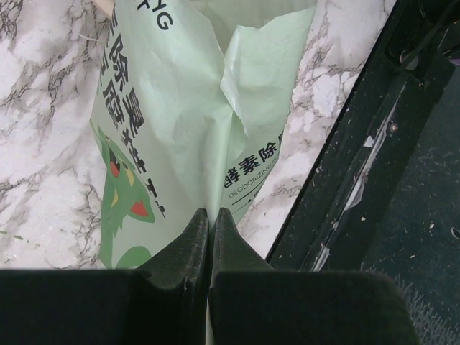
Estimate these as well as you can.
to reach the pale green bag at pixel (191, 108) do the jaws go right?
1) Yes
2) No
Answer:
2) No
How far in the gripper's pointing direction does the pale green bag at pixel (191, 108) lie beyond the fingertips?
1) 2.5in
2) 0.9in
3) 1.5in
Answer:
3) 1.5in
